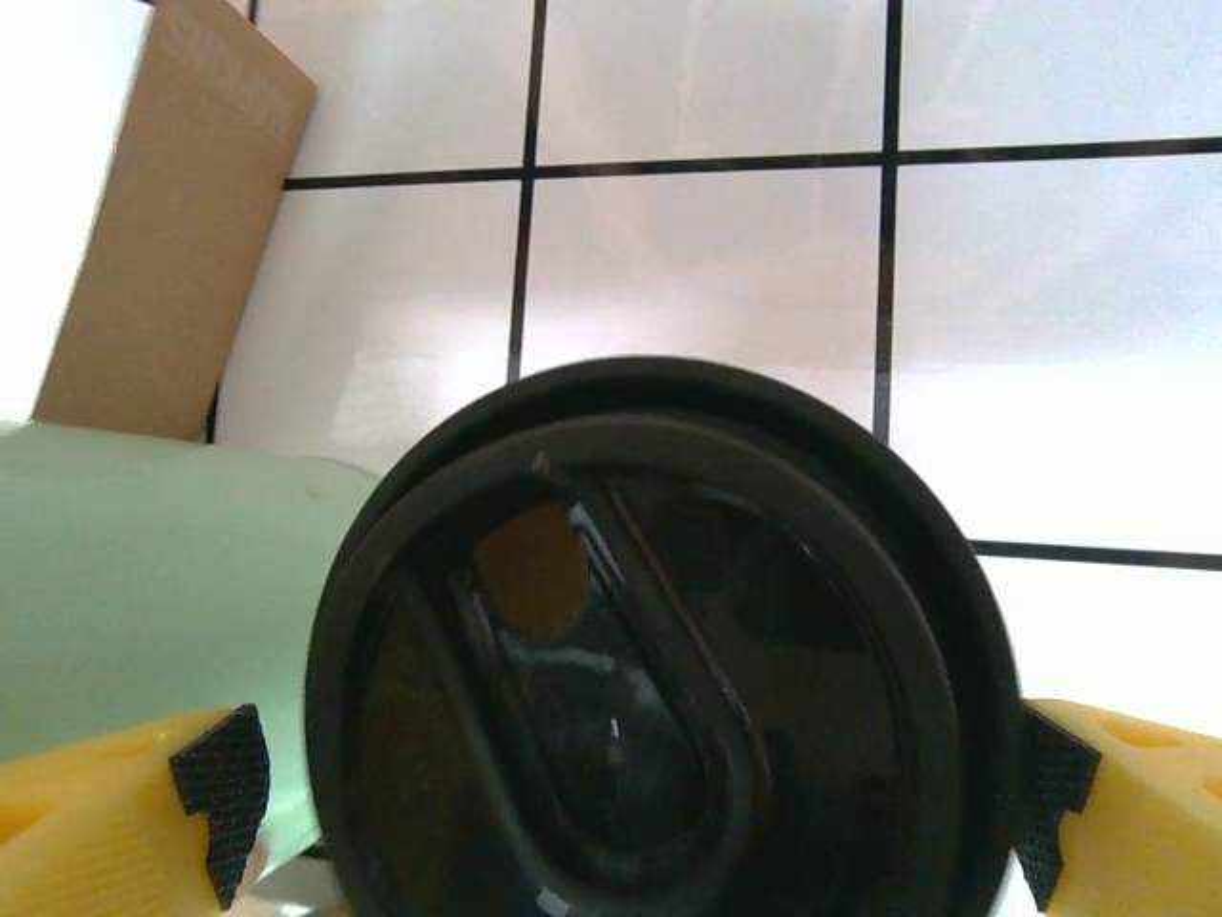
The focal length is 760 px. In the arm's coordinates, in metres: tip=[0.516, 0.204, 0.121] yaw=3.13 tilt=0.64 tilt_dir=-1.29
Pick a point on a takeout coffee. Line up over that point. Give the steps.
Takeout coffee: at (650, 631)
Spot straight below the gripper: (627, 745)
Offset right in the image ≈ 0.007 m
Offset up in the image ≈ 0.015 m
Image right, in the arm's axes = (cos(yaw), sin(yaw)) = (cos(3.13), sin(3.13)) = (-1.000, 0.012)
Image up, in the arm's axes = (-sin(yaw), cos(yaw)) = (-0.012, -1.000)
Move = offset right × image right + offset up × image up = 0.007 × (-1.000, 0.012) + 0.015 × (-0.012, -1.000) = (-0.007, -0.015) m
New position = tip + move = (0.516, 0.204) + (-0.007, -0.015) = (0.509, 0.189) m
Length of the move = √((-0.007)² + (-0.015)²) = 0.017 m
Lined up before moving (within 0.02 m)? 0.017 < 0.02, so yes
